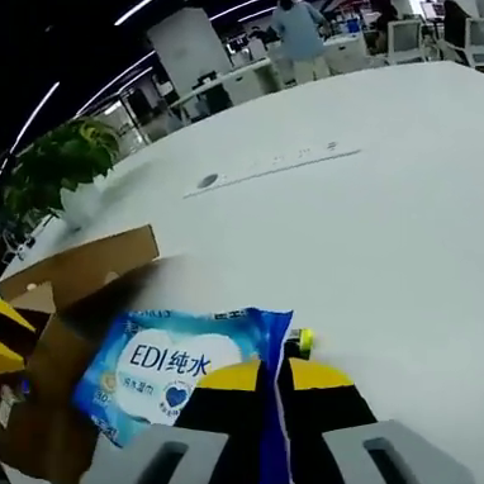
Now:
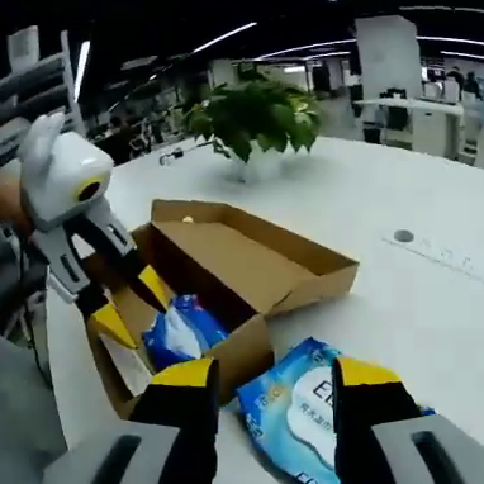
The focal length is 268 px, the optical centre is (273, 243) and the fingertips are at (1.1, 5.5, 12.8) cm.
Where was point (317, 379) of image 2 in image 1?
[133, 348]
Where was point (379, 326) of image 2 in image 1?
[196, 268]
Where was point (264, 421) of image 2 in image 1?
[111, 417]
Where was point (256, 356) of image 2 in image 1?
[73, 358]
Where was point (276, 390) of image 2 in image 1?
[110, 381]
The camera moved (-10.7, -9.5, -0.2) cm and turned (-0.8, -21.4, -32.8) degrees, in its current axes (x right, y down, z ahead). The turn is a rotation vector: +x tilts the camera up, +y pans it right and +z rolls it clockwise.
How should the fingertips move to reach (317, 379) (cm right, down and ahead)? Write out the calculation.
Same point in image 1: (133, 348)
Lens distortion: too large to triangulate
Depth ≈ 21.6 cm
Right of the camera ≈ 3.9 cm
Down from the camera ≈ 12.2 cm
From the fingertips = (right, down, depth) − fingertips = (3.9, 12.2, 21.6) − (1.1, 5.5, 12.8) = (2.8, 6.7, 8.8) cm
Would closing now pinch that exact spot? no
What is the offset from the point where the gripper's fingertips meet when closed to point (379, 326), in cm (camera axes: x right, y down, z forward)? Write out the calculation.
Same point in image 1: (196, 268)
Lens distortion: too large to triangulate
Depth ≈ 29.4 cm
Right of the camera ≈ 12.7 cm
Down from the camera ≈ 9.9 cm
From the fingertips = (right, down, depth) − fingertips = (12.7, 9.9, 29.4) − (1.1, 5.5, 12.8) = (11.6, 4.4, 16.6) cm
Would closing now pinch that exact spot? no
